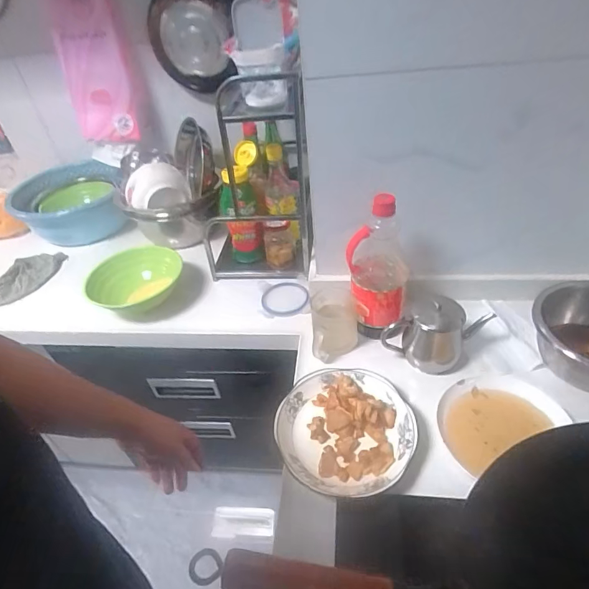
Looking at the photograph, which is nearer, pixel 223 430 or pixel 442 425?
pixel 442 425

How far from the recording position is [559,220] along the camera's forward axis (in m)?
0.71

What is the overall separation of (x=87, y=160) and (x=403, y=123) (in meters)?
0.95

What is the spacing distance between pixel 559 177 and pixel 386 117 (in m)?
0.32

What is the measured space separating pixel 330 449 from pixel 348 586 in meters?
0.24

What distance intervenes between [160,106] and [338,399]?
1027mm

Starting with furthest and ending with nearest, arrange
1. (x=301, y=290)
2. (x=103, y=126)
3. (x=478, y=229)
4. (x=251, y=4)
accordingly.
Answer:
1. (x=103, y=126)
2. (x=301, y=290)
3. (x=478, y=229)
4. (x=251, y=4)

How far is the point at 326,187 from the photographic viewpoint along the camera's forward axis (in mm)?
732

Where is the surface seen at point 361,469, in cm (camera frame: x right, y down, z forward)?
(9.1, 23.8, 54.4)

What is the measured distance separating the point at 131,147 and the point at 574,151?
98.4 cm

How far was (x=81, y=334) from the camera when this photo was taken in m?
0.84

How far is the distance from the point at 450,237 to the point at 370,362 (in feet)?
0.96

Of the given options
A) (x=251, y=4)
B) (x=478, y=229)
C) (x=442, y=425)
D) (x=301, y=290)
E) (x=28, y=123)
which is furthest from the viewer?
(x=28, y=123)

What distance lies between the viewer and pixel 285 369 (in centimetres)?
89.8

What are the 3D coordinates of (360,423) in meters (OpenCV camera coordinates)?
(0.096, 0.188, 0.579)

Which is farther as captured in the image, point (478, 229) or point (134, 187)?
point (134, 187)

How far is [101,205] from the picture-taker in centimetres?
97.0

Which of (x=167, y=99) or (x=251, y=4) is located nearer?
(x=251, y=4)

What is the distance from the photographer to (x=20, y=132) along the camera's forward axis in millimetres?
1178

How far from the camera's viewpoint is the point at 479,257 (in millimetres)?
778

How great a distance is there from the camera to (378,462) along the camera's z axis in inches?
21.34

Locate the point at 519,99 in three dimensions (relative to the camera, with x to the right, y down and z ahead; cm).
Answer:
(31.9, -27.7, 56.5)

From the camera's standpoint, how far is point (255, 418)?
1069mm
